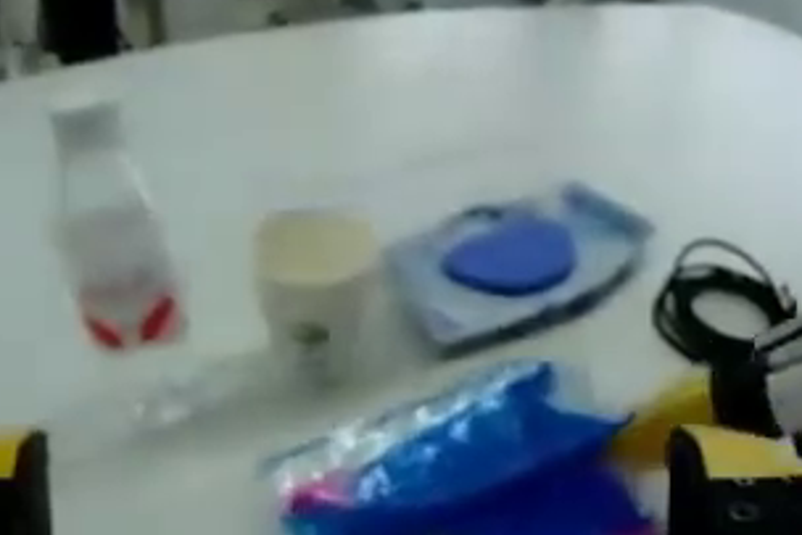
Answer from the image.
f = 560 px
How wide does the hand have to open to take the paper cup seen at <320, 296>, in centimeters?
6 centimeters, roughly.
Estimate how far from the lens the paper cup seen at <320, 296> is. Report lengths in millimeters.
261 millimeters.
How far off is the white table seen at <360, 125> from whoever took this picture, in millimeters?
It's 620 millimeters away.
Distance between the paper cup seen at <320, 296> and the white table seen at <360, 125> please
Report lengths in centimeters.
About 38 centimeters.
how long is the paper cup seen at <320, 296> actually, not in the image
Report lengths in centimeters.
Around 9 centimeters long.
